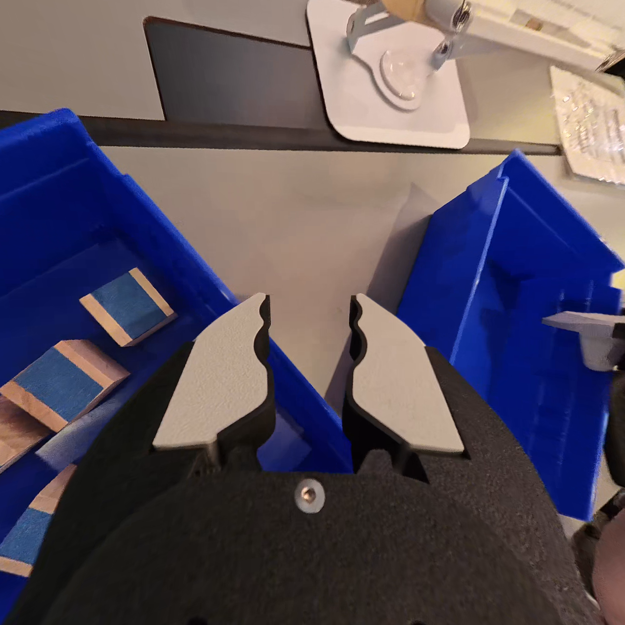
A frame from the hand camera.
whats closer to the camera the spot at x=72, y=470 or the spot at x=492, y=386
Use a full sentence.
Between the spot at x=72, y=470 and the spot at x=492, y=386, the one more in the foreground is the spot at x=72, y=470.
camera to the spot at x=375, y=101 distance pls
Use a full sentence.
The distance between the camera and the spot at x=375, y=101 comes out to 312 mm.
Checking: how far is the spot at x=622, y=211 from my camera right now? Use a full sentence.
Measured from the camera, the spot at x=622, y=211 is 528 mm away.
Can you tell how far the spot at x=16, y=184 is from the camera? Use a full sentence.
From where the picture was taken, the spot at x=16, y=184 is about 126 mm away.
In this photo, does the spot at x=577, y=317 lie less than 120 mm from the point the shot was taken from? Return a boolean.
False
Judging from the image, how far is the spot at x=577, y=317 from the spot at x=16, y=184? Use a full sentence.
The spot at x=577, y=317 and the spot at x=16, y=184 are 450 mm apart.
